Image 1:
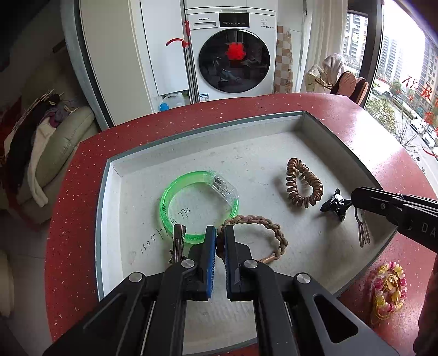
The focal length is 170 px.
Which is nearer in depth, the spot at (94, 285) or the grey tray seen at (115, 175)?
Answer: the spot at (94, 285)
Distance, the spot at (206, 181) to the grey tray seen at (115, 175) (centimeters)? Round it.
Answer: 12 centimetres
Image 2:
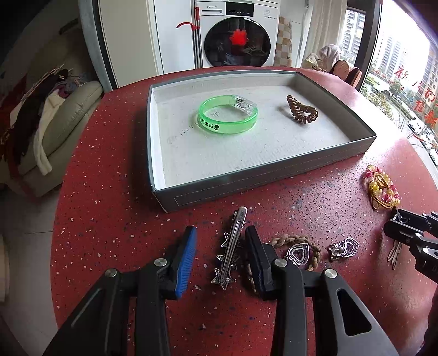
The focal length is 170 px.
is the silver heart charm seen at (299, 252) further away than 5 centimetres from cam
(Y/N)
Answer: Y
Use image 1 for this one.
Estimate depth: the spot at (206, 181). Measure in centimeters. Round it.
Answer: 17 centimetres
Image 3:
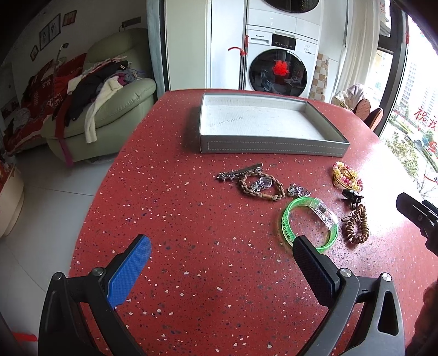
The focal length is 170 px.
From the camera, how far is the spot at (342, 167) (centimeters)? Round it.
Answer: 24 centimetres
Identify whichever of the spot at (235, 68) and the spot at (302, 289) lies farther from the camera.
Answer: the spot at (235, 68)
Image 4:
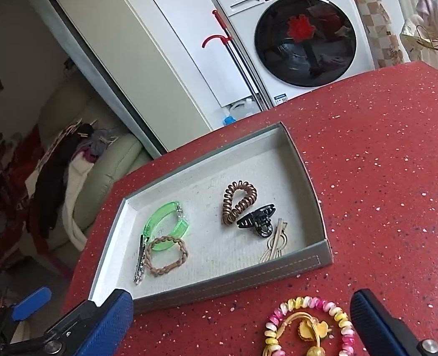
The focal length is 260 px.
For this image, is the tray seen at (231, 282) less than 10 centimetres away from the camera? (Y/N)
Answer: N
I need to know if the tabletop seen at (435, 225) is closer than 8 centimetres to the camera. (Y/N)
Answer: N
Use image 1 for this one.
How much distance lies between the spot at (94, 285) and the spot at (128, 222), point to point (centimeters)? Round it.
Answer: 8 centimetres
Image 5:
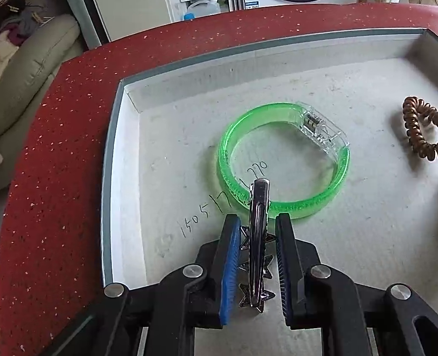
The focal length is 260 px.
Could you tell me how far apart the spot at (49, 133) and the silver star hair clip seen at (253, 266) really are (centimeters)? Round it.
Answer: 24 centimetres
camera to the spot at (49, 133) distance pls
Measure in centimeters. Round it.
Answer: 23 centimetres
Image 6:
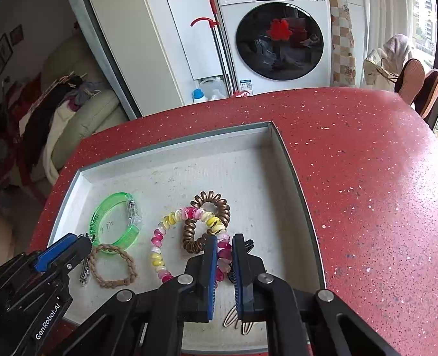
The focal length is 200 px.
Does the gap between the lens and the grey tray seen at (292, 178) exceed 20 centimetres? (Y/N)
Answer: N
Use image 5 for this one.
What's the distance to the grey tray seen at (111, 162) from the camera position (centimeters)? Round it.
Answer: 14 centimetres
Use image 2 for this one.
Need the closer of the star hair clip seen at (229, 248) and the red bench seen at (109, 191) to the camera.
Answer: the star hair clip
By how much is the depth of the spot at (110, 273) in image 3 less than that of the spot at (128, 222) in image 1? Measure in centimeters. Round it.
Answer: 10 centimetres
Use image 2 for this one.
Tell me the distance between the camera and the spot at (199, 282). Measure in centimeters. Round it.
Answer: 11 centimetres
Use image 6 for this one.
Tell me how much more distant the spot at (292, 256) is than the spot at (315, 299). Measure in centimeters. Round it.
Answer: 9 centimetres
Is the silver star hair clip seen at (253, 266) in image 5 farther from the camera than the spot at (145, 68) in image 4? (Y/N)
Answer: N
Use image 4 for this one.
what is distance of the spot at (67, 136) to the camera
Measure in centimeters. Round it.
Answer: 119 centimetres
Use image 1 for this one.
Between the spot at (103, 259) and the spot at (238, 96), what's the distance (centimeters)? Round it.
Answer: 126 centimetres
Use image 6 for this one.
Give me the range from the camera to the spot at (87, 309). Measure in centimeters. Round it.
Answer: 14 centimetres
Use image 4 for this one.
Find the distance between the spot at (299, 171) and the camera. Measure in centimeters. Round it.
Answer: 29 centimetres
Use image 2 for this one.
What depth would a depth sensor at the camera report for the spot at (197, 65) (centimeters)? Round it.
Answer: 85 centimetres
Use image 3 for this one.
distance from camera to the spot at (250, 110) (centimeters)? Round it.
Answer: 38 centimetres
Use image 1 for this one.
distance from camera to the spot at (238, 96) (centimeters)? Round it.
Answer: 111 centimetres
